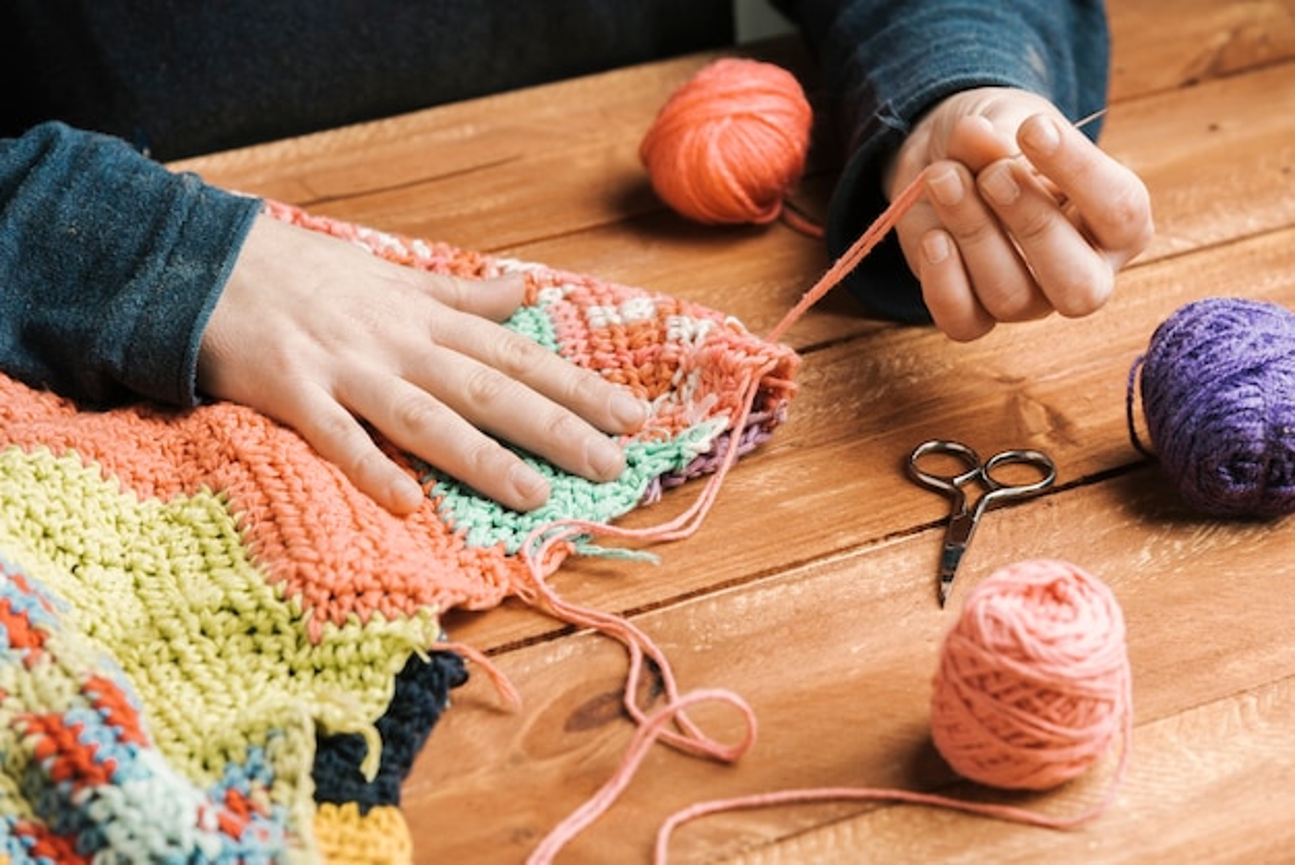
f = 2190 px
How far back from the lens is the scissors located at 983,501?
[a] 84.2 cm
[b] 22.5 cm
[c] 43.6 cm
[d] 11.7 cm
a
